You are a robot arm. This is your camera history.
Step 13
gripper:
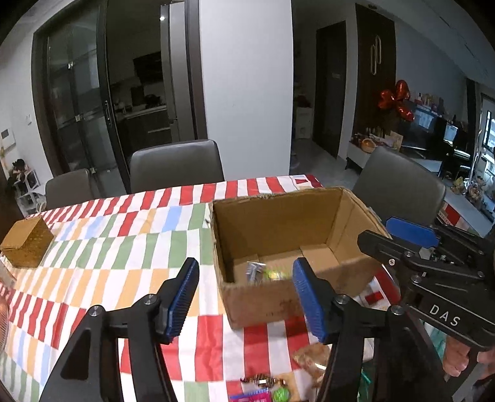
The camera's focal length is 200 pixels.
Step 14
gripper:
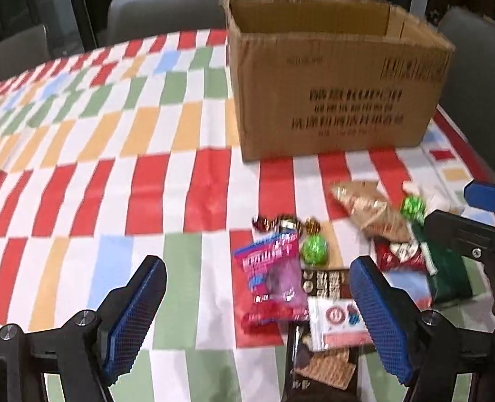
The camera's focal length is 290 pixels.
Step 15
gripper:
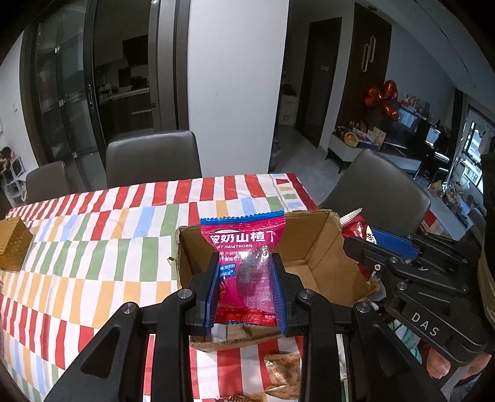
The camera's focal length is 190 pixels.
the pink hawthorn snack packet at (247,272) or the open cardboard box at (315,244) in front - The pink hawthorn snack packet.
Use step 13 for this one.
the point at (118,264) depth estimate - 37cm.
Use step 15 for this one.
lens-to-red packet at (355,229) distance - 13cm.
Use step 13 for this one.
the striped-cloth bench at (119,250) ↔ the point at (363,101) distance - 266cm.
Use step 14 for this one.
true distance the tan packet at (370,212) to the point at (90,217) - 28cm.
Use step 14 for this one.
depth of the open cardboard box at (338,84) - 25cm.
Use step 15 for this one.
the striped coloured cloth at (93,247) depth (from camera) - 35cm.
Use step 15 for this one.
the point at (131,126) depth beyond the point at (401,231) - 214cm.
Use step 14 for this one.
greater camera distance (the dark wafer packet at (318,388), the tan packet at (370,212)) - The tan packet.
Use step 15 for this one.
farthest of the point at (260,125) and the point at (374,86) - The point at (374,86).
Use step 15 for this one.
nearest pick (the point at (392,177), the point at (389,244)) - The point at (389,244).
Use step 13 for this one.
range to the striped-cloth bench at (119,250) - 40cm.
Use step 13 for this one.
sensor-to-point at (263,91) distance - 116cm.
